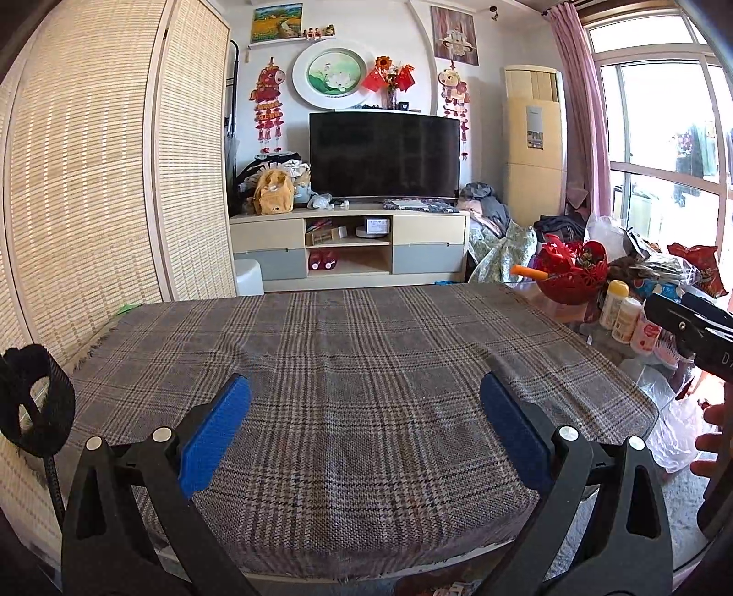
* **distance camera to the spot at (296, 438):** 26.5 centimeters.
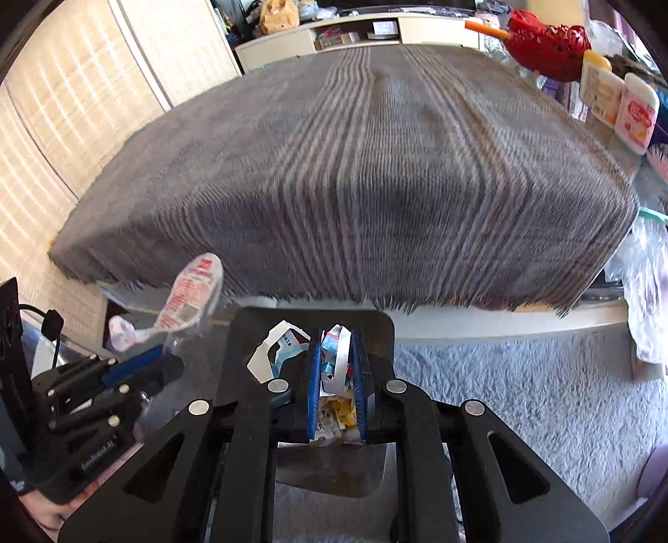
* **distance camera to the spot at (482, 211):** 13.6 centimeters.
